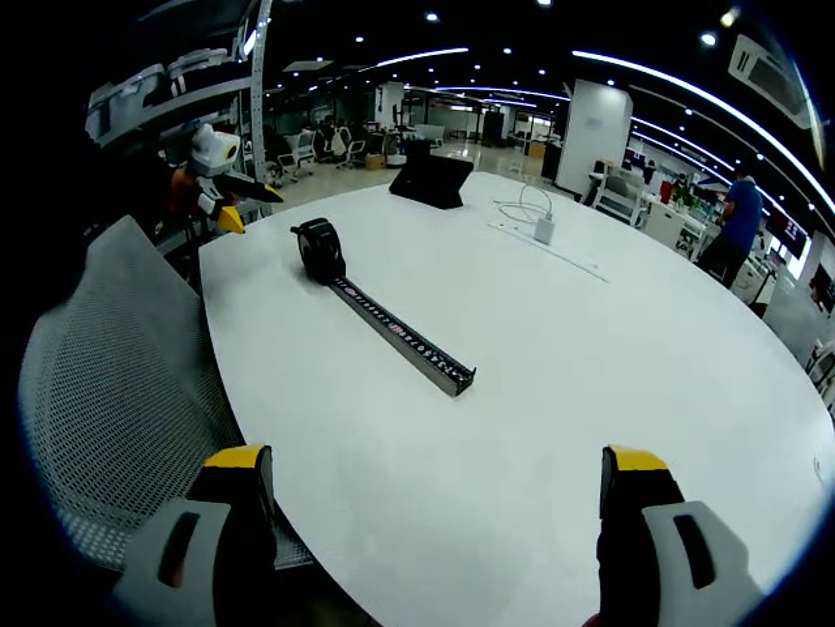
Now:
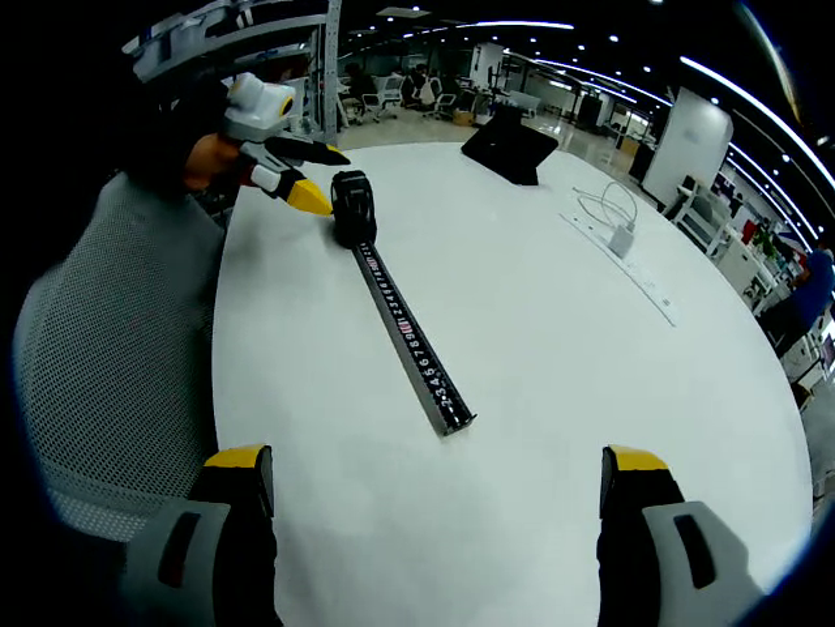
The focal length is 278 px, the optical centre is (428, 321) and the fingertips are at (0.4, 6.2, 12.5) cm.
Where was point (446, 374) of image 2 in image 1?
[441, 351]
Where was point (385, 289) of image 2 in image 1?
[369, 307]
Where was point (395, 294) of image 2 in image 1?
[379, 308]
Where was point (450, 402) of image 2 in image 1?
[452, 370]
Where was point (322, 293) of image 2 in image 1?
[312, 323]
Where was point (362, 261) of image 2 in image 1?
[340, 293]
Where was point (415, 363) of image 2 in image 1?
[415, 351]
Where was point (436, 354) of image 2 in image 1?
[427, 340]
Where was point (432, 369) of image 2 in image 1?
[428, 350]
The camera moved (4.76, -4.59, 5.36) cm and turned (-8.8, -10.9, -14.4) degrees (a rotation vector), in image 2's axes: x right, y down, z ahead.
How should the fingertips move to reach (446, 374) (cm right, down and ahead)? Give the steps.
Match in image 1: (441, 351)
Lens distortion: small
Without the rotation = (441, 351) rotated by (8.8, 10.9, 14.4) degrees = (492, 318)
Parallax in y = 318 - 374 = -56 px
Pixels from centre = 318 - 321 = -3 px
Depth = (focal length · move down - pixels from centre · move ahead) / parallax = (278 · (-4.59) - (-3) · 5.36) / (-56) = (-1276.02 - (-16.08)) / (-56) = -1259.94 / (-56) = 22.5 cm
Right of the camera = (x - centre x) · depth / focal length = (446 - 428) · 22.5 / 278 = 1.5 cm
Down from the camera = (y - centre y) · depth / focal length = (374 - 321) · 22.5 / 278 = 4.3 cm
From the fingertips = (right, down, depth) - fingertips = (1.5, 4.3, 22.5) - (0.4, 6.2, 12.5) = (1.1, -1.9, 10.0) cm
Is that point where the fingertips would close? no
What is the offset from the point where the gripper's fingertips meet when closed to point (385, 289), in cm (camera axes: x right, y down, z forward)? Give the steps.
Match in image 1: (369, 307)
Lens distortion: small
Without the rotation = (369, 307) rotated by (8.8, 10.9, 14.4) degrees = (432, 257)
Parallax in x = 432 - 385 = 47 px
Pixels from centre = 432 - 428 = 4 px
Depth = (focal length · move right - pixels from centre · move ahead) / parallax = (278 · 4.76 - 4 · 5.36) / 47 = (1323.28 - 21.44) / 47 = 1301.84 / 47 = 27.7 cm
Right of the camera = (x - centre x) · depth / focal length = (385 - 428) · 27.7 / 278 = -4.3 cm
Down from the camera = (y - centre y) · depth / focal length = (289 - 321) · 27.7 / 278 = -3.2 cm
From the fingertips = (right, down, depth) - fingertips = (-4.3, -3.2, 27.7) - (0.4, 6.2, 12.5) = (-4.7, -9.4, 15.2) cm
Is that point where the fingertips would close? no
